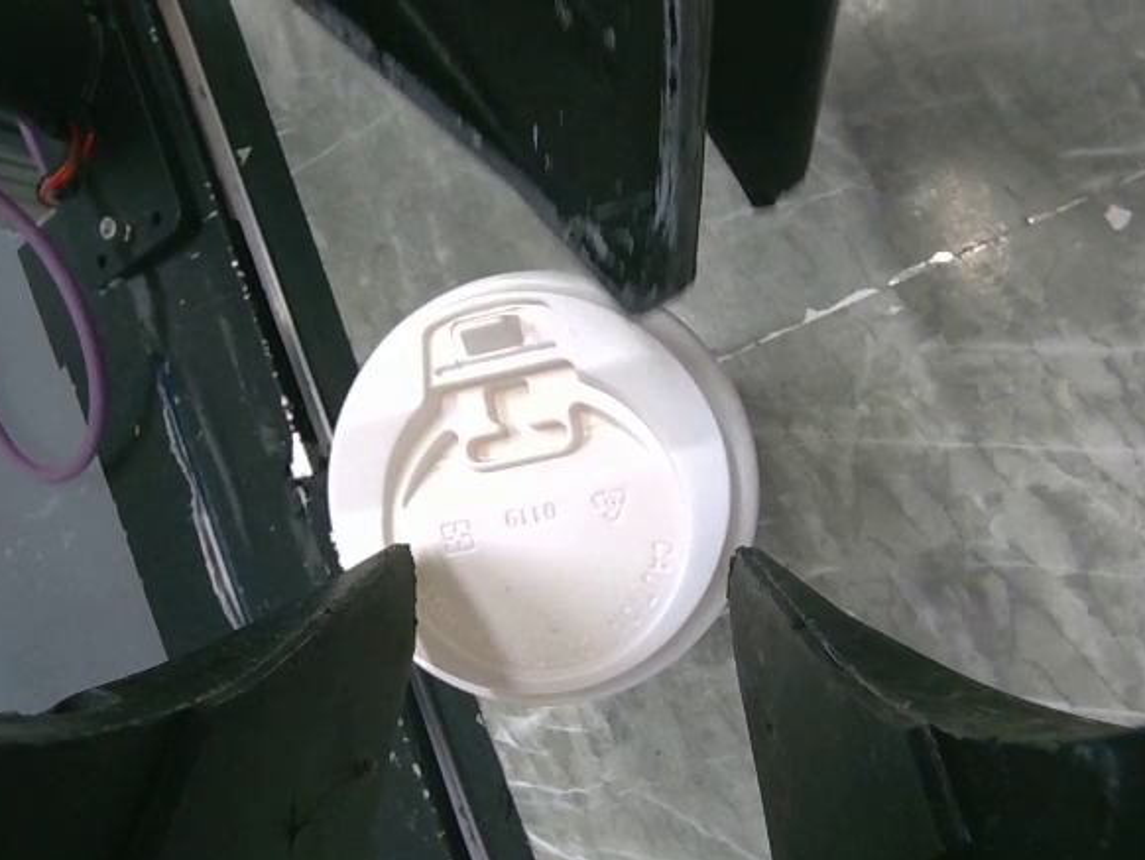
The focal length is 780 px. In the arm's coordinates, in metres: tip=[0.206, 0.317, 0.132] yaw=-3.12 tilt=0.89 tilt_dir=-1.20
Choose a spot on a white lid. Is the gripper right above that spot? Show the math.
White lid: at (555, 451)
Going straight down, the gripper lands at: (571, 563)
Error right in the image ≈ -0.002 m
Error up in the image ≈ 0.022 m
Image right, in the arm's axes = (cos(yaw), sin(yaw)) = (cos(-3.12), sin(-3.12)) = (-1.000, -0.022)
Image up, in the arm's axes = (-sin(yaw), cos(yaw)) = (0.022, -1.000)
Move = error right × image right + error up × image up = -0.002 × (-1.000, -0.022) + 0.022 × (0.022, -1.000) = (0.002, -0.022) m
Goal = tip + move = (0.206, 0.317) + (0.002, -0.022) = (0.208, 0.295) m
Distance to move = √(0.002² + (-0.022)²) = 0.022 m
Lined up (within 0.02 m)? 0.022 ≥ 0.02, so no
